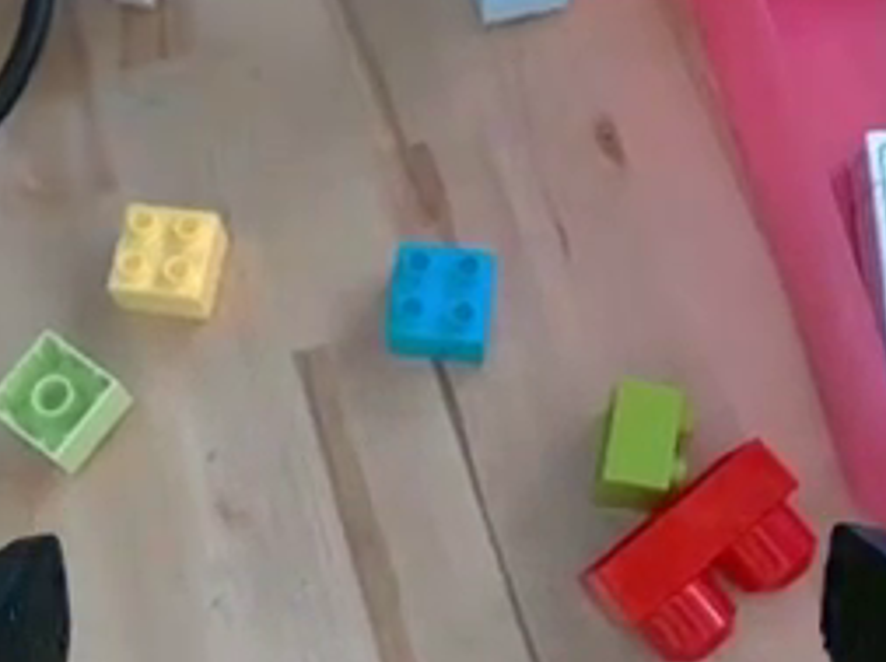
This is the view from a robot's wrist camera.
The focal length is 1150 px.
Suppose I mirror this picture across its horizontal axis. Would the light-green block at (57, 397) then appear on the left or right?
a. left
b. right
a
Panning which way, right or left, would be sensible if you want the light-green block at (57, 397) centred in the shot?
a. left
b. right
a
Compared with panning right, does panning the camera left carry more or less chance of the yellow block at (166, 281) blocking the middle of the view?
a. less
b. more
b
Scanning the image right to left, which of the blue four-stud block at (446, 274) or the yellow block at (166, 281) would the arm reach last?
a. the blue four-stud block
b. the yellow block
b
